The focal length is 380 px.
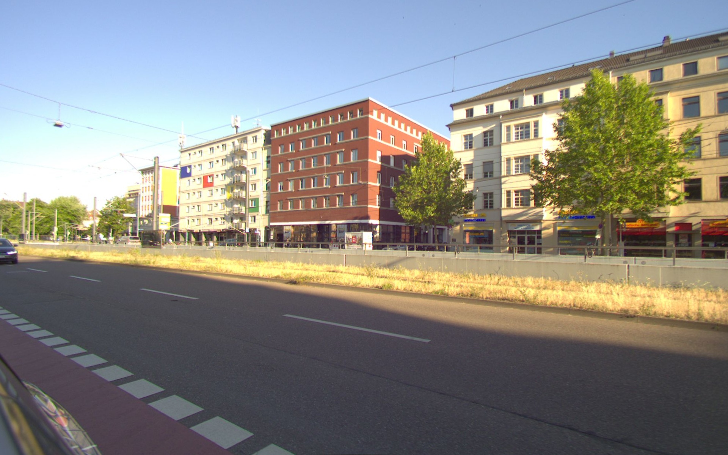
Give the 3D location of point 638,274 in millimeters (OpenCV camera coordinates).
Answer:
(7492, 1246, 10104)

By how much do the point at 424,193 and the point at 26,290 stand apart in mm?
33359

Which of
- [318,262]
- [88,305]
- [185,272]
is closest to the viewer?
[88,305]

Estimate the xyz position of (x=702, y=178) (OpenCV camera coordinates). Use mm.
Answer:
(28193, -3787, 31046)

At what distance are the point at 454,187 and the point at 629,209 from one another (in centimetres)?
1429

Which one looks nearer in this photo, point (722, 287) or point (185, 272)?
point (722, 287)

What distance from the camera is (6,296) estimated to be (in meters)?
9.51

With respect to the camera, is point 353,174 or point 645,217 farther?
point 353,174

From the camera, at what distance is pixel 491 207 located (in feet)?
151

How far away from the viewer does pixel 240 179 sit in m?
68.2

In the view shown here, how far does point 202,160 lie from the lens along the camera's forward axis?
78.4 metres

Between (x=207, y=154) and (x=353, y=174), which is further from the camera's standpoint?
(x=207, y=154)

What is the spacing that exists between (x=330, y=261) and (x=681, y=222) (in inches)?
1265

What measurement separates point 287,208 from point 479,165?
3177 centimetres

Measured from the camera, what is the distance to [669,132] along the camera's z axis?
1261 inches

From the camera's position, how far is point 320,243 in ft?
192

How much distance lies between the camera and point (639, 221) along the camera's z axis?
32.9m

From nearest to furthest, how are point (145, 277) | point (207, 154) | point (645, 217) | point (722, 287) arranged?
1. point (722, 287)
2. point (145, 277)
3. point (645, 217)
4. point (207, 154)

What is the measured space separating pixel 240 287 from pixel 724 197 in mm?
38341

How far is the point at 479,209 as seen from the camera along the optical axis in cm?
4234

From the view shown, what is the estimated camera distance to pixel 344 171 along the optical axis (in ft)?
178

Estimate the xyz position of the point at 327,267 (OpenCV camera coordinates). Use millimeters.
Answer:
(-1314, 1689, 15813)

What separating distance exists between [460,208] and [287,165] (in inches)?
1318
